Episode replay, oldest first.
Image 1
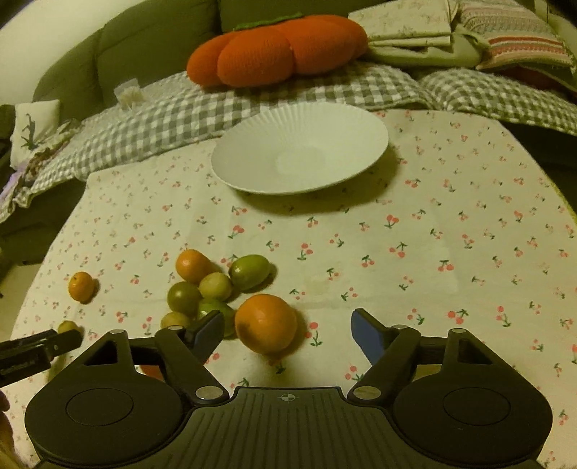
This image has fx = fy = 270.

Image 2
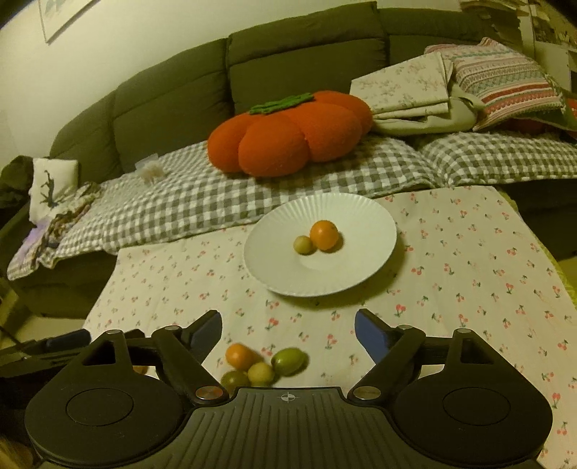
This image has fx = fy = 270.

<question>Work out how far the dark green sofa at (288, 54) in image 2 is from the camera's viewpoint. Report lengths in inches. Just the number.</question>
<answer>29.8</answer>
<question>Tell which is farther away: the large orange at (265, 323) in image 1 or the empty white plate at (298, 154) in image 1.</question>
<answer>empty white plate</answer>
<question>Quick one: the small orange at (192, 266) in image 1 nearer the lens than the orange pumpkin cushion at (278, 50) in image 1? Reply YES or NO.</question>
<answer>YES.</answer>
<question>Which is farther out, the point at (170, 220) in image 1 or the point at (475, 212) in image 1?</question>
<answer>point at (170, 220) in image 1</answer>
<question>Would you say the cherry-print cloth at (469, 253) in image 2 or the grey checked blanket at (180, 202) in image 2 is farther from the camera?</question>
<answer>grey checked blanket</answer>
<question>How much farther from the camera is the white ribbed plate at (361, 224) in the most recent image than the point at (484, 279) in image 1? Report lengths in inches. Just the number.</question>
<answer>8.0</answer>
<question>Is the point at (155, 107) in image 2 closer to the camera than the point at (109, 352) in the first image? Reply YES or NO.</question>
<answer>NO.</answer>
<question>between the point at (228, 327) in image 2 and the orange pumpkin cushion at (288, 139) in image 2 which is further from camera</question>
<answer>orange pumpkin cushion at (288, 139) in image 2</answer>
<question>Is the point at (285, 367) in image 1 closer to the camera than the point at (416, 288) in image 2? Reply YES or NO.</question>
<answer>YES.</answer>
